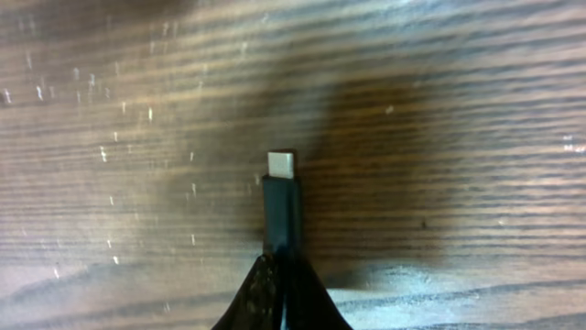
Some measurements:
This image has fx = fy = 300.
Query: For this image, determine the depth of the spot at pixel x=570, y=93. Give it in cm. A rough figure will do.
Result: 7 centimeters.
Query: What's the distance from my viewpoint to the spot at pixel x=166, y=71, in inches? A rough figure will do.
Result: 3 inches.
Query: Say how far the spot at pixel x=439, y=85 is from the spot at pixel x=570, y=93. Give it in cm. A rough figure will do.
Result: 3 centimeters.
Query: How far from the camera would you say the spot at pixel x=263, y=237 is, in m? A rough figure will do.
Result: 0.10 meters.
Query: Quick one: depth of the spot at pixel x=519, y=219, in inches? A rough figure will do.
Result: 3 inches.
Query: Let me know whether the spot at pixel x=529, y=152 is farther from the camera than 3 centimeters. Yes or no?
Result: Yes.
